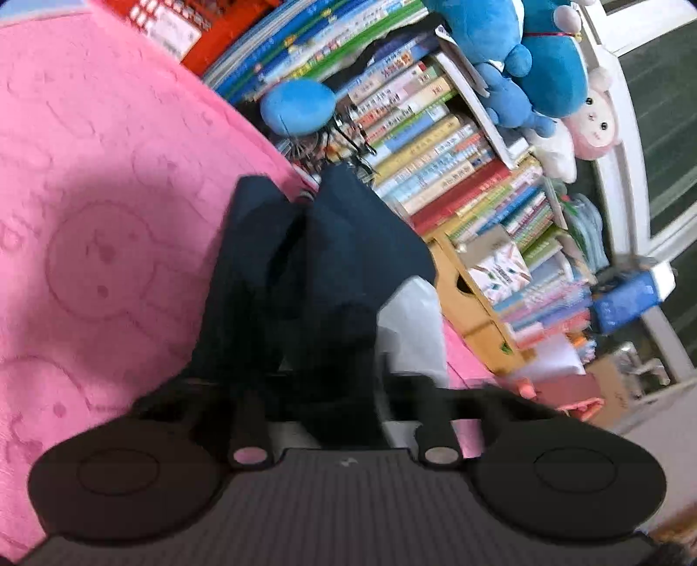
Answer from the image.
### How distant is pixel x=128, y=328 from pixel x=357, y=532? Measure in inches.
5.4

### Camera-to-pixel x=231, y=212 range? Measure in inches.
9.1

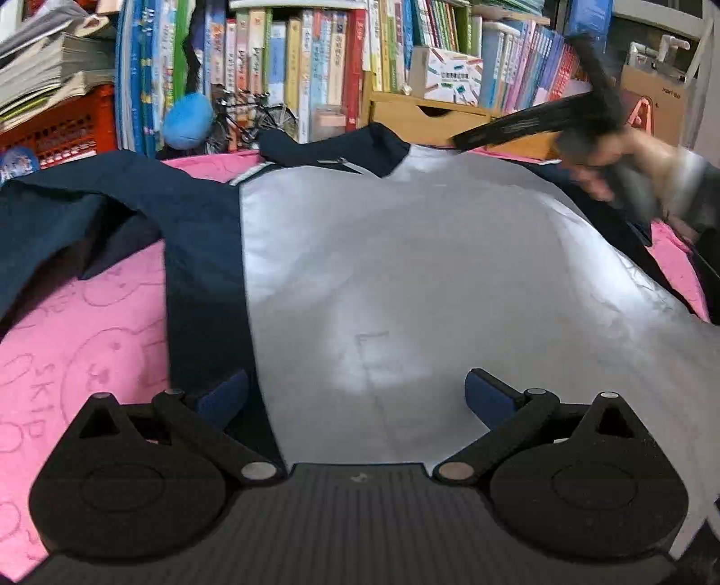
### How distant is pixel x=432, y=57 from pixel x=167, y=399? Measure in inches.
22.4

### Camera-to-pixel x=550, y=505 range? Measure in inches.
1.7

